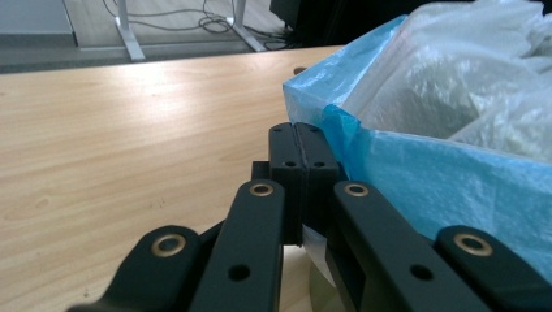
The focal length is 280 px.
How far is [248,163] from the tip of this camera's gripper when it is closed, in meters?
0.21

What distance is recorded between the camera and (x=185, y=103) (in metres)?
0.36

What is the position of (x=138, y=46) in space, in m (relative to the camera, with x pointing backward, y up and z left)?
(-1.505, 0.590, 0.735)

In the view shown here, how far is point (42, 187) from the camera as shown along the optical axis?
0.24 m

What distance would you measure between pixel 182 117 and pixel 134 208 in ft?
0.44

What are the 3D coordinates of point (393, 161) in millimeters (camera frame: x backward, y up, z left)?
(-97, -2, -41)

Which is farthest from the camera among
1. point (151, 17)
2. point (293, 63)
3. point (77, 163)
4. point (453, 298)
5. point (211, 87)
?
point (151, 17)

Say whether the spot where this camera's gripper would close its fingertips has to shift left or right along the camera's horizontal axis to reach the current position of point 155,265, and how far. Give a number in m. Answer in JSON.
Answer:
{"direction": "left", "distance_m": 0.028}

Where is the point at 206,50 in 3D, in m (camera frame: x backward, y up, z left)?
(-1.725, 0.650, 0.426)

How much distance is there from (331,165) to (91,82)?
1.209 feet

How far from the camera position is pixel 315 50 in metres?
0.57

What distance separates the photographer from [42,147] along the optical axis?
0.874 feet

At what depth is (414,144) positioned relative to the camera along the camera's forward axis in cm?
9.7

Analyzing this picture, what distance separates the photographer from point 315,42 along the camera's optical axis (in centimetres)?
177.9

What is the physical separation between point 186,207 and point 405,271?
0.23 m

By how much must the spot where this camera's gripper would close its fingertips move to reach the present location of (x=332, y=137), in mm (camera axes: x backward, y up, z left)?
(-5, 3, -18)

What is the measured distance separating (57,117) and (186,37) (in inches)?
65.96

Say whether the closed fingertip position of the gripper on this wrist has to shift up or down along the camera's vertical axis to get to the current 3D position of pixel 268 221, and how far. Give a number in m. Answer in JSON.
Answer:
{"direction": "down", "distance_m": 0.020}

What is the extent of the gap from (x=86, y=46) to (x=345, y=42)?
4.530 feet

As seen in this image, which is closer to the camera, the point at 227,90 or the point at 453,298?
the point at 453,298

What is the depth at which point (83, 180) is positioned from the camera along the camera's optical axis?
0.25 m

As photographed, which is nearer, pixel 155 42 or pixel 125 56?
pixel 125 56

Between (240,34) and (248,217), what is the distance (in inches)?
81.53

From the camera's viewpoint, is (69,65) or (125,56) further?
(125,56)

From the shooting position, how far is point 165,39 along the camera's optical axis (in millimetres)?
1702

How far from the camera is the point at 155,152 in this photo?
0.29m

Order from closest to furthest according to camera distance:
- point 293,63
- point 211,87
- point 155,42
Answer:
1. point 211,87
2. point 293,63
3. point 155,42
